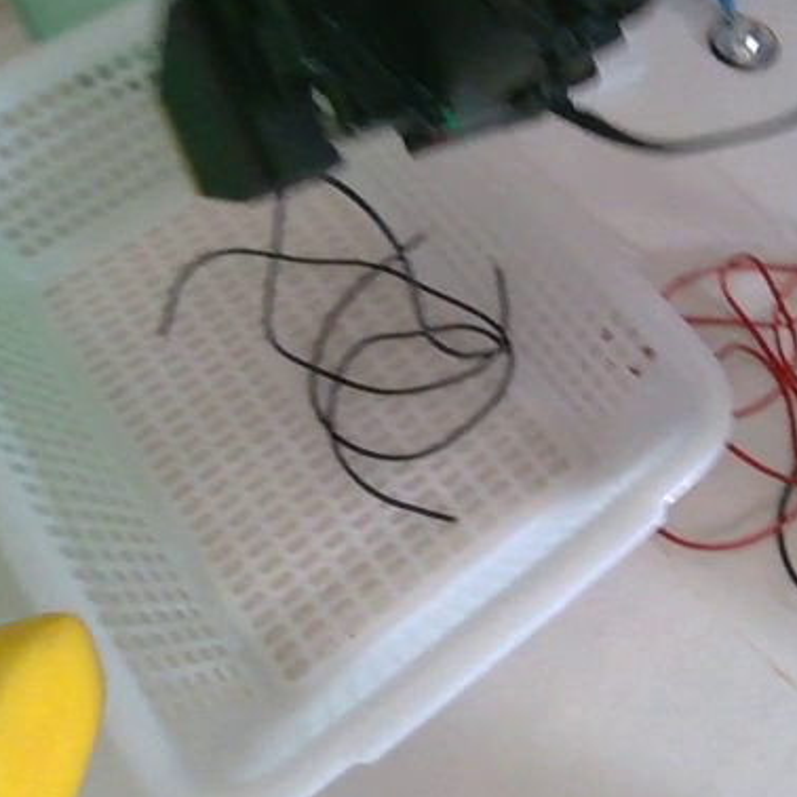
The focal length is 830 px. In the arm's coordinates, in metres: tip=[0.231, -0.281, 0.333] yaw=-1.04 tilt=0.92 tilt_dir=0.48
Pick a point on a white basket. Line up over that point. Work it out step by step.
White basket: at (283, 623)
Going straight down, the gripper lands at: (440, 742)
Gap right in the picture ≈ -0.074 m
Gap up in the picture ≈ 0.052 m
Picture right, in the arm's axes = (cos(yaw), sin(yaw)) = (cos(-1.04), sin(-1.04)) = (0.506, -0.862)
Picture up, in the arm's axes = (-sin(yaw), cos(yaw)) = (0.862, 0.506)
Move = gap right × picture right + gap up × picture up = -0.074 × (0.506, -0.862) + 0.052 × (0.862, 0.506) = (0.007, 0.090) m
Goal = tip + move = (0.231, -0.281) + (0.007, 0.090) = (0.238, -0.191) m
Length of the move = √(0.007² + 0.090²) = 0.090 m
Lined up already (within 0.02 m)? 0.090 ≥ 0.02, so no
